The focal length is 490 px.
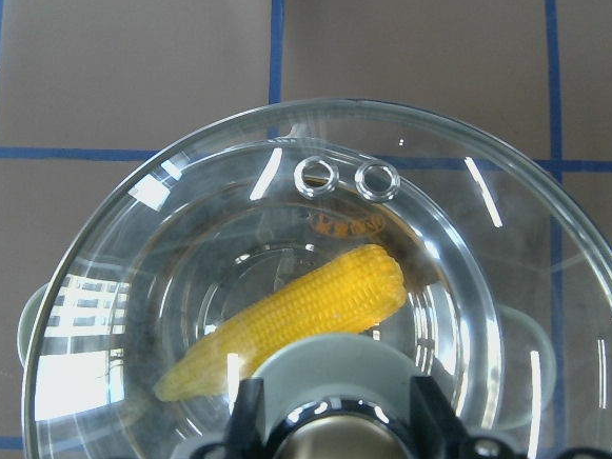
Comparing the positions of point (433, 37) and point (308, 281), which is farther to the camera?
point (433, 37)

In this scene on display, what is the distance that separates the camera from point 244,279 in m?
0.29

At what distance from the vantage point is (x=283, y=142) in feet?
0.72

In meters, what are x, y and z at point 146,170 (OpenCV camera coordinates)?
(-0.067, -0.025, 0.203)

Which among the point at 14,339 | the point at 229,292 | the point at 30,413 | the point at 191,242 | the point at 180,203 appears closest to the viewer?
the point at 30,413

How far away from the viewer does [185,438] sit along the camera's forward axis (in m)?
0.25

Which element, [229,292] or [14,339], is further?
[14,339]

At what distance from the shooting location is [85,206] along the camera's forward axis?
40.5 cm

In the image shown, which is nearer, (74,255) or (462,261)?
(74,255)

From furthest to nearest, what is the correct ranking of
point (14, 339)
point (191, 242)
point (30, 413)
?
point (14, 339) > point (191, 242) > point (30, 413)

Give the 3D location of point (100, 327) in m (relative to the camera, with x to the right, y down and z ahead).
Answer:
(-0.089, 0.043, 0.211)

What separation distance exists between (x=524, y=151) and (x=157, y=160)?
32.7cm

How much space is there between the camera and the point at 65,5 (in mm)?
415

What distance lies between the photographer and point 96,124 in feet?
1.34

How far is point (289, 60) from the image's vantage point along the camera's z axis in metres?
0.41

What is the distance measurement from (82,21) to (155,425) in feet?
1.14

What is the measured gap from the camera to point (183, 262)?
24.7cm

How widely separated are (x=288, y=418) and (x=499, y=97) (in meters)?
0.37

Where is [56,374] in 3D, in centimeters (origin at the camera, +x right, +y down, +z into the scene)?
(-10.1, 5.8, 19.6)

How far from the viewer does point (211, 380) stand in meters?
0.26

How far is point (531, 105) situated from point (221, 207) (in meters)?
0.31

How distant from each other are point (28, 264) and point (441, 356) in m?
0.33

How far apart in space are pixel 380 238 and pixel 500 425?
0.12 metres
